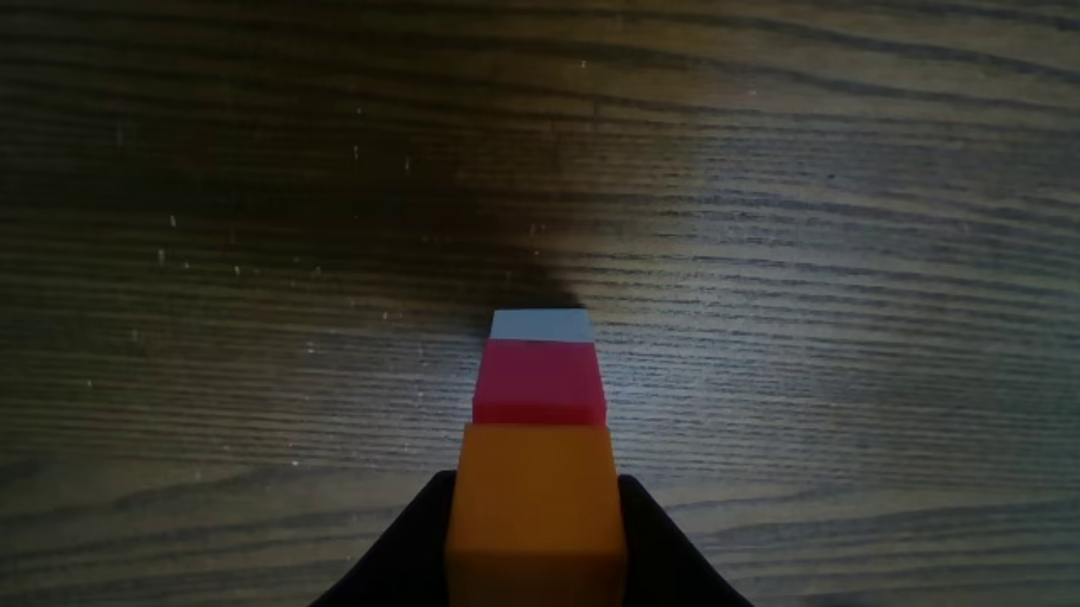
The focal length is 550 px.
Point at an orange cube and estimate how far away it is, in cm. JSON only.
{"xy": [534, 537], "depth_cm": 7.9}
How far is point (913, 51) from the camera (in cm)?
12.9
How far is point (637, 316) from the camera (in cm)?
15.4
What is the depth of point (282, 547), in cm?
18.5
